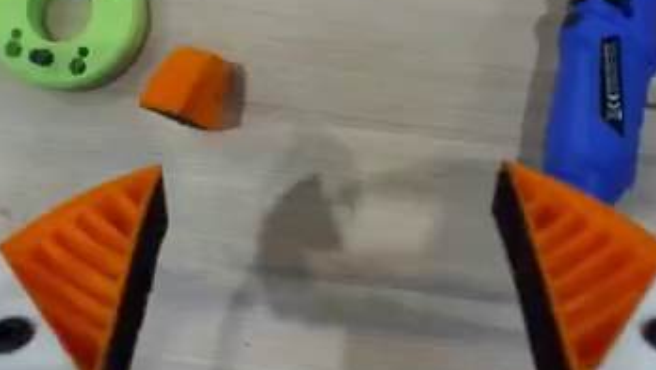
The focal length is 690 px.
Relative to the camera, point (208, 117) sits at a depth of 37.0 centimetres.
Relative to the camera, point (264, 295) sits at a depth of 39.7 centimetres.
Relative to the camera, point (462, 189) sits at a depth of 39.4 centimetres.
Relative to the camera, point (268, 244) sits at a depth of 39.7 centimetres.
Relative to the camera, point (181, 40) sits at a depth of 40.1 centimetres.
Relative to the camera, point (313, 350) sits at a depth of 39.5 centimetres.
